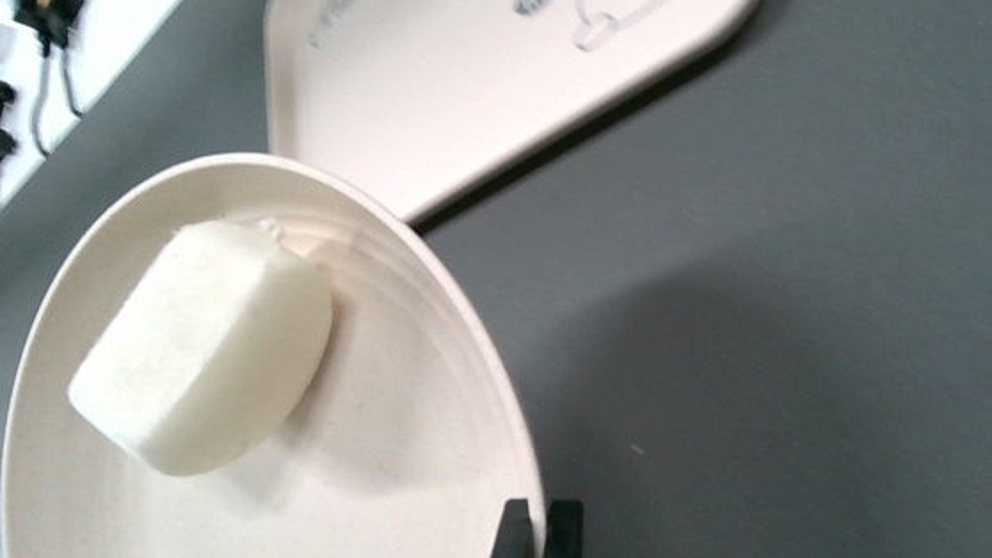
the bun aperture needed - 51 millimetres.
